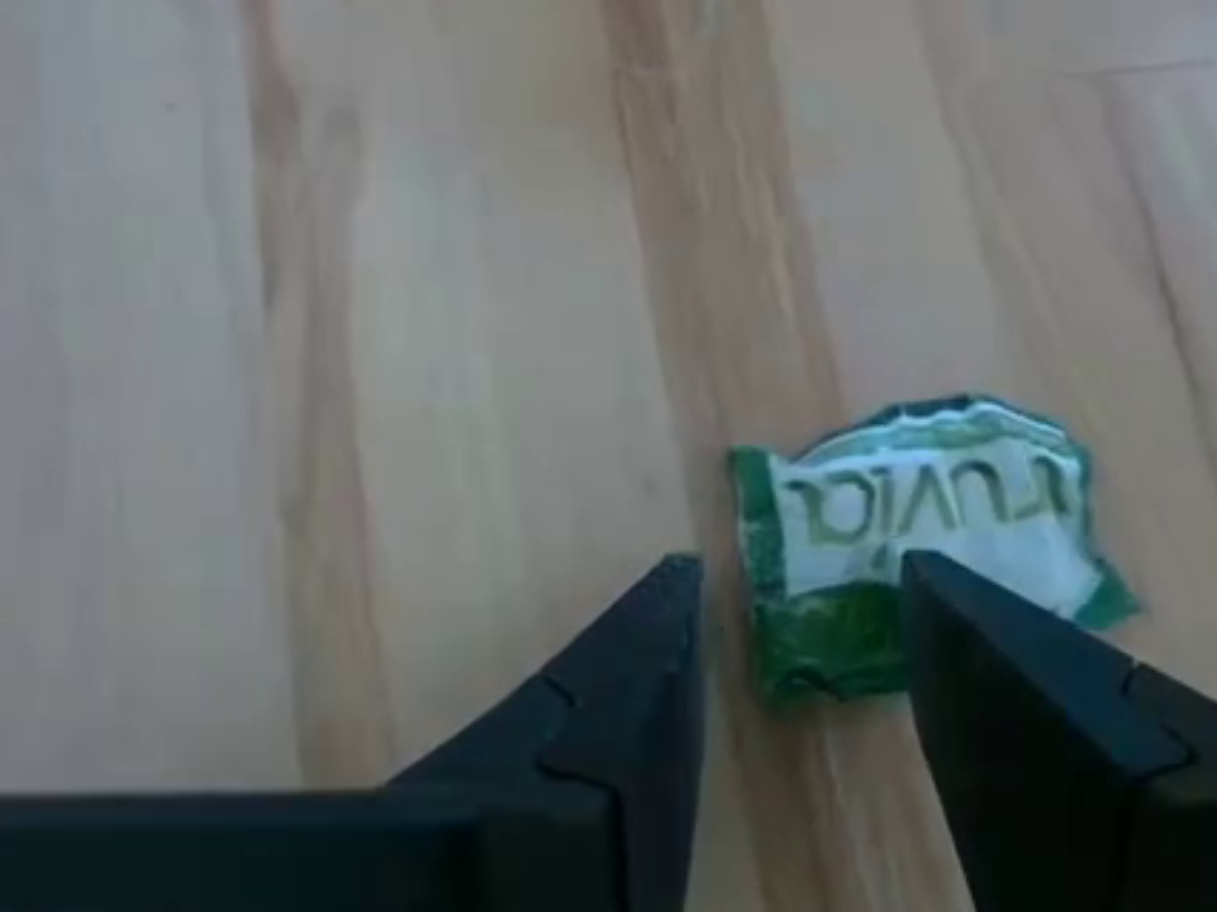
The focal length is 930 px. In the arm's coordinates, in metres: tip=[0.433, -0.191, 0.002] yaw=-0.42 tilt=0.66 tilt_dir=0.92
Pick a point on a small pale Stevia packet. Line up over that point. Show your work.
Small pale Stevia packet: at (959, 477)
Where the gripper would land: (794, 581)
Gap right in the image ≈ 0.019 m
Gap up in the image ≈ 0.013 m
Image right, in the arm's axes = (cos(yaw), sin(yaw)) = (cos(-0.42), sin(-0.42)) = (0.913, -0.408)
Image up, in the arm's axes = (-sin(yaw), cos(yaw)) = (0.408, 0.913)
Move = gap right * image right + gap up * image up = 0.019 * (0.913, -0.408) + 0.013 * (0.408, 0.913) = (0.023, 0.004) m
Target = tip + move = (0.433, -0.191) + (0.023, 0.004) = (0.456, -0.187) m
Distance to move = sqrt(0.023^2 + 0.004^2) = 0.023 m
Lined up before moving (within 0.02 m)? 0.023 >= 0.02, so no
